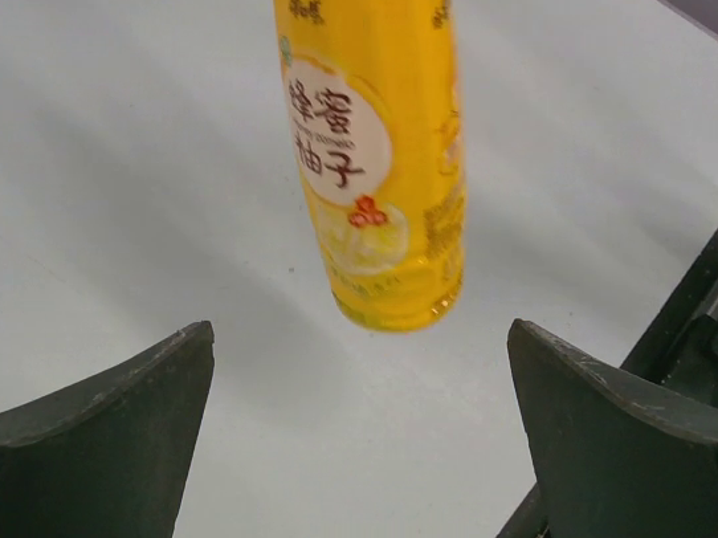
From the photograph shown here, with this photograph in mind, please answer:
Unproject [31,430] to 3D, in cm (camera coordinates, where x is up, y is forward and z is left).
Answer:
(-2.5, 8.0, 5.1)

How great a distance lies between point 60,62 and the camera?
48.4 centimetres

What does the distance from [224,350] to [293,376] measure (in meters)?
0.057

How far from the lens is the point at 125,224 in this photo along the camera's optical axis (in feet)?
1.406

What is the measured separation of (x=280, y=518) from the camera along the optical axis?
35.5 centimetres

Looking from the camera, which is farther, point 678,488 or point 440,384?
point 440,384

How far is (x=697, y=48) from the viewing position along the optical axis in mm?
558

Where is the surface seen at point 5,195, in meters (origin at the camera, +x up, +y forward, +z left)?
(0.061, 0.430, 0.292)

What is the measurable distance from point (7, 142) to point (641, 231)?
56.7cm

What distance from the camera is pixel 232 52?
1.654ft

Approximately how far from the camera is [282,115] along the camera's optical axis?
48.1 centimetres

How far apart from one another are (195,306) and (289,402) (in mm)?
106

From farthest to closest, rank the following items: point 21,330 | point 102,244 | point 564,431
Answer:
1. point 102,244
2. point 21,330
3. point 564,431

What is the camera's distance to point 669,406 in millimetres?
84

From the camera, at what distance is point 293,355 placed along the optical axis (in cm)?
39.9

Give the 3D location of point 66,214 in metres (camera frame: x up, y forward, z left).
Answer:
(0.045, 0.428, 0.241)

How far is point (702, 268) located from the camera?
0.459 metres

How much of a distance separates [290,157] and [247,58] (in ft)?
0.393

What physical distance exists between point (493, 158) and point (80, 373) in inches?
15.36

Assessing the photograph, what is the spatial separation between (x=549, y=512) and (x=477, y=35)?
52.4 cm

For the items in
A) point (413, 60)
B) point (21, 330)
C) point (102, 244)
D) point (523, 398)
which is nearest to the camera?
point (523, 398)

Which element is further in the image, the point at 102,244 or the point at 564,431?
the point at 102,244
